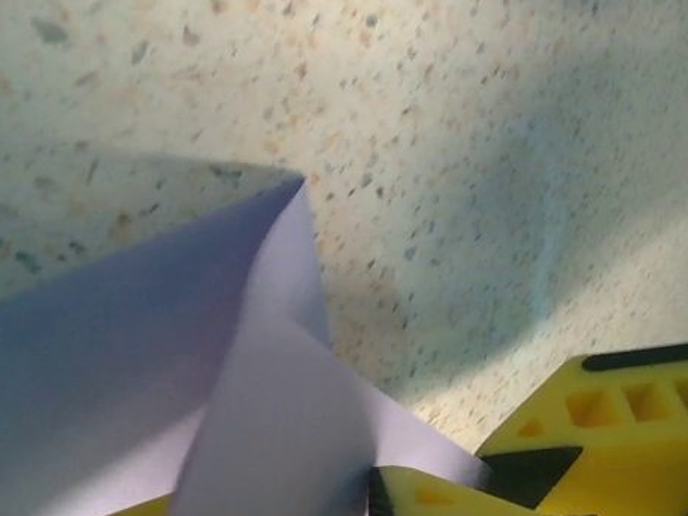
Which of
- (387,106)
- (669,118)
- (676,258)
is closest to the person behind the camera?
(387,106)

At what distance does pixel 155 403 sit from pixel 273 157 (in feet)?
0.16

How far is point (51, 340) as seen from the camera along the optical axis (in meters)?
0.08

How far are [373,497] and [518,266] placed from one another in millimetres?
126

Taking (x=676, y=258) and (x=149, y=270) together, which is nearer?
(x=149, y=270)

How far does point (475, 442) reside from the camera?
19.8cm

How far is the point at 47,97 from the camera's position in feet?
0.25

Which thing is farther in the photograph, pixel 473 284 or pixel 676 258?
pixel 676 258

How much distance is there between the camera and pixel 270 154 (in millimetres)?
106

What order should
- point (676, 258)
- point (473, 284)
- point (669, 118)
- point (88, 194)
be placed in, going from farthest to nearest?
point (676, 258), point (669, 118), point (473, 284), point (88, 194)

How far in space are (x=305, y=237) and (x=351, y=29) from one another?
0.04m

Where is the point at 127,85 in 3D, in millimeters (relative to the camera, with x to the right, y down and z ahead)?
(-32, -25, 84)

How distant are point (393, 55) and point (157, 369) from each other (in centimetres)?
8.0

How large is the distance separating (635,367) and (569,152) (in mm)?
88

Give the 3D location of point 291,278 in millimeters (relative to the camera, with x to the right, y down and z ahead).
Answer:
(-11, 4, 117)

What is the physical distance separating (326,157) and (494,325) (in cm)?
9.8

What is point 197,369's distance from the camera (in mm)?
104

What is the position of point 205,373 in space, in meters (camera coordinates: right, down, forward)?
(-0.026, 0.021, 0.105)

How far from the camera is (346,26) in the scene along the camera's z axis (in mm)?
114

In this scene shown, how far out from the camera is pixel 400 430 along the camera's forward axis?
96 mm

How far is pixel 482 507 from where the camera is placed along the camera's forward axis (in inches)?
2.87

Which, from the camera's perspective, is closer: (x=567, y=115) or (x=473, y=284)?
(x=473, y=284)

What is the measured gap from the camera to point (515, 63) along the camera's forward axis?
0.16 m
